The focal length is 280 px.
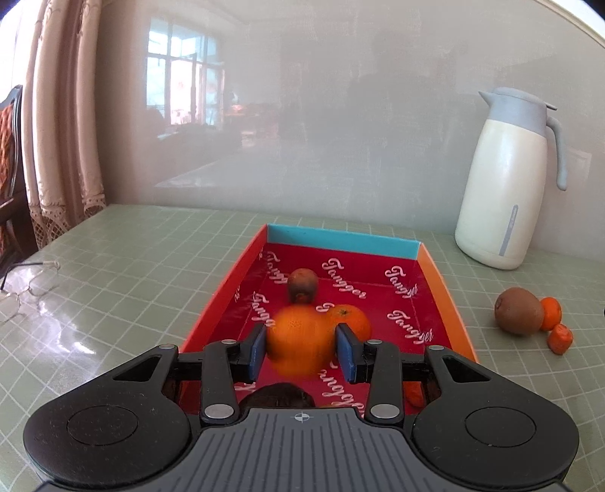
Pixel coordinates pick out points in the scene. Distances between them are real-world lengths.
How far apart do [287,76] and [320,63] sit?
0.06m

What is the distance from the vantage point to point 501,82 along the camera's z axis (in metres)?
0.32

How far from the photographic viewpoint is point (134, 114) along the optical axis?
18.24 inches

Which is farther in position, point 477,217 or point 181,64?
point 181,64

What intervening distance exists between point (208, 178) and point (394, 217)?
355mm

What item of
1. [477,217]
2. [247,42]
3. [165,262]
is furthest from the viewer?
[247,42]

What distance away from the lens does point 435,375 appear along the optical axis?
0.08 meters

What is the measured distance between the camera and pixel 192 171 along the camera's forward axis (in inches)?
19.91

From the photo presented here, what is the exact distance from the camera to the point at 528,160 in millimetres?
273

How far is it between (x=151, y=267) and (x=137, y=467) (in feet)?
1.02

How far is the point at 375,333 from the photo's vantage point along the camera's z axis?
0.23m

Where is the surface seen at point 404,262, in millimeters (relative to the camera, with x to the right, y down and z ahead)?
(107, 1, 283)

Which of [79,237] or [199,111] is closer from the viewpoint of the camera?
[79,237]

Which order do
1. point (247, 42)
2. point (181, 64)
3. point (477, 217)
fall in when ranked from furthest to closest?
point (181, 64) > point (247, 42) > point (477, 217)

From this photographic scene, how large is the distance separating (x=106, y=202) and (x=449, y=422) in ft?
2.50

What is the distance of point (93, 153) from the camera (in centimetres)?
45.8

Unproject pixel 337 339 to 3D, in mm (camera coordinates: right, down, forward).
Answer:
(16, 36, 127)

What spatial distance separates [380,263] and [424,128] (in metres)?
0.27

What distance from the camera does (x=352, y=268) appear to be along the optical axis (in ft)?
0.97

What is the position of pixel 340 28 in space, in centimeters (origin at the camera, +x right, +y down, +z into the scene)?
(6.2, -38.0, 34.1)

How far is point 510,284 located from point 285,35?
519 millimetres

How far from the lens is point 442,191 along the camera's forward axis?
441mm
